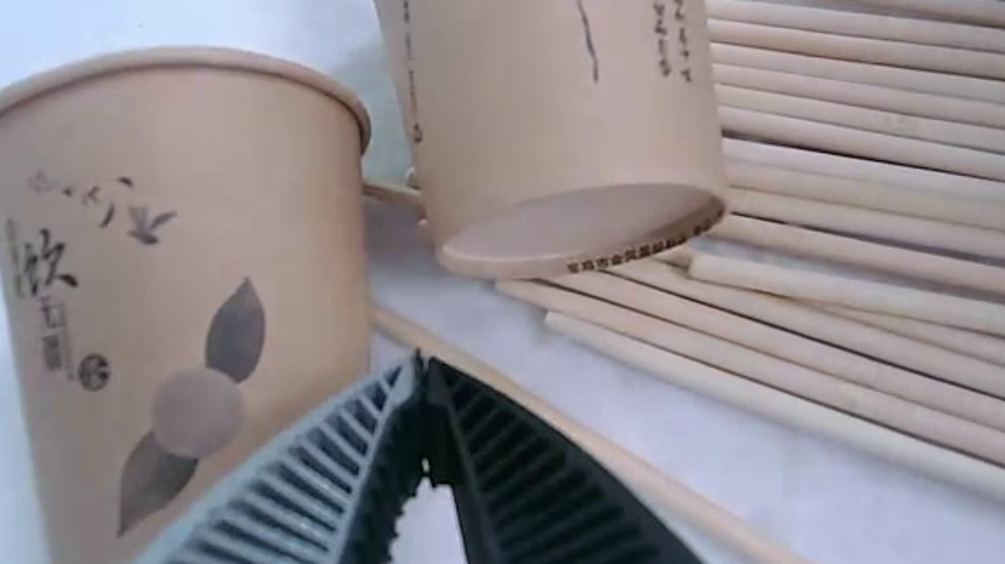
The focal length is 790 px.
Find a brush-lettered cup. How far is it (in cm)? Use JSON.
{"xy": [540, 35], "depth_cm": 11.6}
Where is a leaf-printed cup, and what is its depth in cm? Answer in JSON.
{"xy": [176, 312], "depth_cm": 12.4}
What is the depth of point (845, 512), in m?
0.14
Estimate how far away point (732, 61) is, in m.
0.18
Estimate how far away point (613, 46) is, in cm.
11.6
